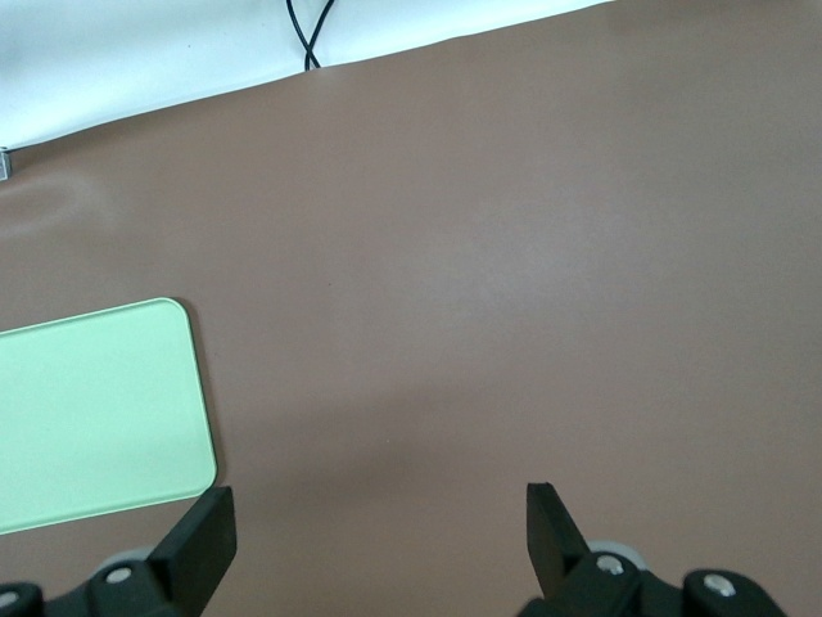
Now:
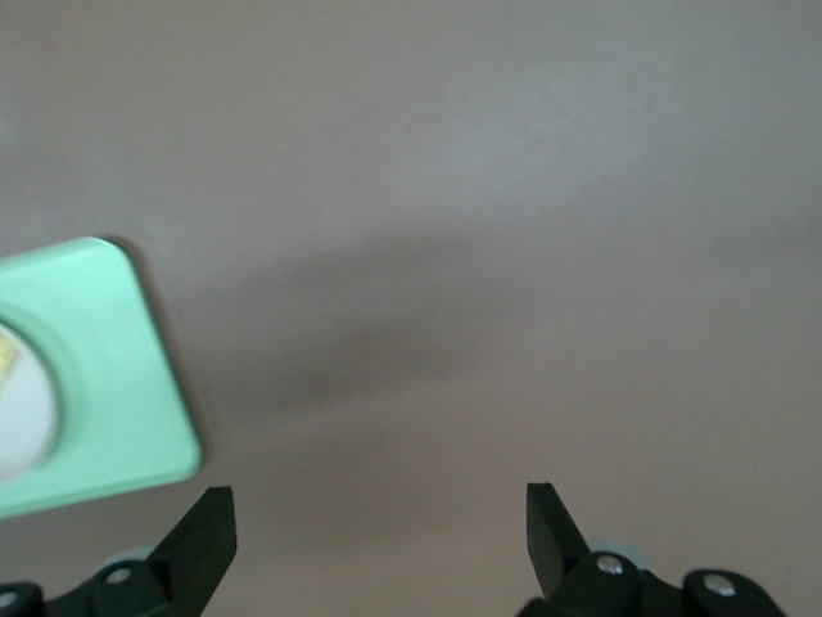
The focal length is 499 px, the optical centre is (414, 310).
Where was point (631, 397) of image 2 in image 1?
[560, 441]
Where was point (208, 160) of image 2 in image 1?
[258, 248]
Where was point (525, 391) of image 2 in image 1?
[479, 433]
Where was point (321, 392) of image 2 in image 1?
[320, 427]
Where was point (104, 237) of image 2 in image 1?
[173, 297]
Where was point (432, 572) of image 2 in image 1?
[398, 597]
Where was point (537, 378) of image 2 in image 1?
[488, 422]
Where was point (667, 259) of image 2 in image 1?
[581, 334]
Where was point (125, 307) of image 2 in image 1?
[177, 351]
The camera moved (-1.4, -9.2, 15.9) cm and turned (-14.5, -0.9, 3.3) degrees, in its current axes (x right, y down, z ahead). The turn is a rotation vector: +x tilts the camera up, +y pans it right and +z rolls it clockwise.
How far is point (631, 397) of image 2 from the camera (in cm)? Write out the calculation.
In image 1: (560, 441)
Lens distortion: small
Without the rotation = (560, 441) rotated by (14.5, 0.9, -3.3) degrees = (567, 304)
Parallax in y = 304 - 397 = -93 px
Pixels from centre = 304 - 310 = -6 px
Depth = (focal length · move down - pixels from centre · move ahead) / parallax = (499 · (-9.2) - (-6) · 15.9) / (-93) = (-4590.8 - (-95.4)) / (-93) = -4495.4 / (-93) = 48.3 cm
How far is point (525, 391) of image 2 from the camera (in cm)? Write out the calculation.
In image 1: (479, 433)
Lens distortion: small
Without the rotation = (479, 433) rotated by (14.5, 0.9, -3.3) degrees = (488, 300)
Parallax in y = 300 - 391 = -91 px
Pixels from centre = 300 - 310 = -10 px
Depth = (focal length · move down - pixels from centre · move ahead) / parallax = (499 · (-9.2) - (-10) · 15.9) / (-91) = (-4590.8 - (-159)) / (-91) = -4431.8 / (-91) = 48.7 cm
